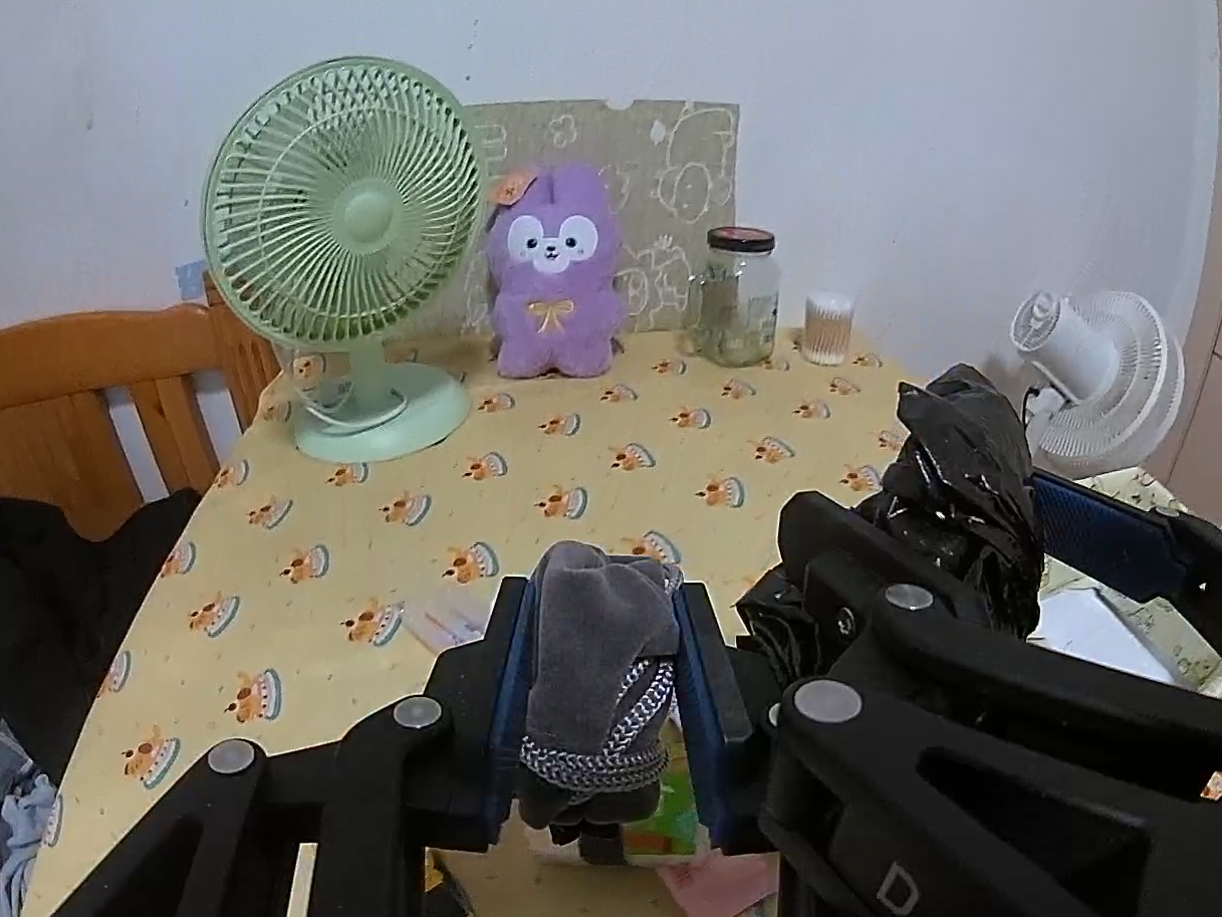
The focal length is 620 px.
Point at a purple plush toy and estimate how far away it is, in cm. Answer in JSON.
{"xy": [555, 277], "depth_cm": 59.6}
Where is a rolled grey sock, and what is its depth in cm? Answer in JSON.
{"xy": [599, 640], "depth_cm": 9.9}
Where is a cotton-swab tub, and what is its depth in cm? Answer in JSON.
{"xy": [829, 326], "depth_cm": 64.2}
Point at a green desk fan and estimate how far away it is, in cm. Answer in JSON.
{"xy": [350, 238], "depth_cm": 37.5}
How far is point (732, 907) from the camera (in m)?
0.193
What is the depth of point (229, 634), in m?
0.325
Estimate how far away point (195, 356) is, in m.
0.639
